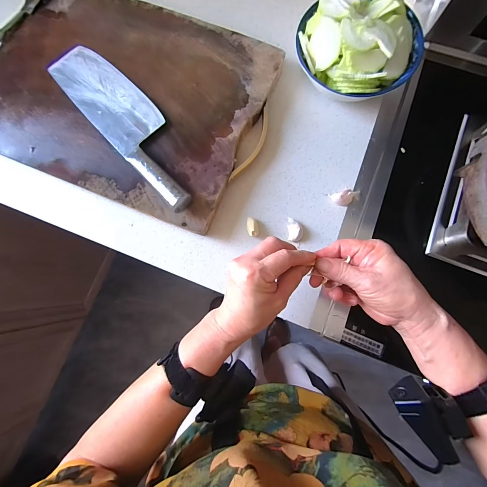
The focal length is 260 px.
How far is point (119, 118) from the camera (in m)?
0.356
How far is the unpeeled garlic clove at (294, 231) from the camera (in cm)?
38.0
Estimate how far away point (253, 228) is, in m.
0.371
